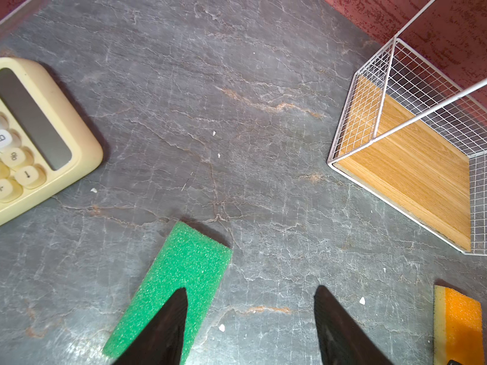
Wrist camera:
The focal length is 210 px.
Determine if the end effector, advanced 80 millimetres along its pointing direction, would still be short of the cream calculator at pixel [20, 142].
Yep

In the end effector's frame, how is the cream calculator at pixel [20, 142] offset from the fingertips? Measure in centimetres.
20.4 to the left / 3.4 up / 12.0 forward

